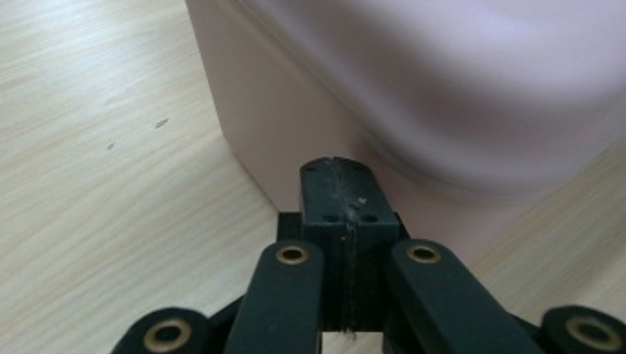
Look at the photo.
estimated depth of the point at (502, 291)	19.6 centimeters
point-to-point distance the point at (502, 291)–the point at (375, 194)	14.2 centimeters
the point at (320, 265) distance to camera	7.0 centimeters
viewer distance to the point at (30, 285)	19.0 centimeters
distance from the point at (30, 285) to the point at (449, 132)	20.9 centimeters
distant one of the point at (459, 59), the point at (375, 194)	The point at (375, 194)
